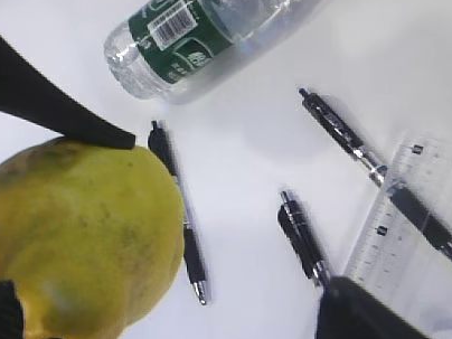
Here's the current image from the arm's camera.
- Please report the distance between the fingertips and the ruler located at (423, 161). Give it in cm. Number only.
= 25.0
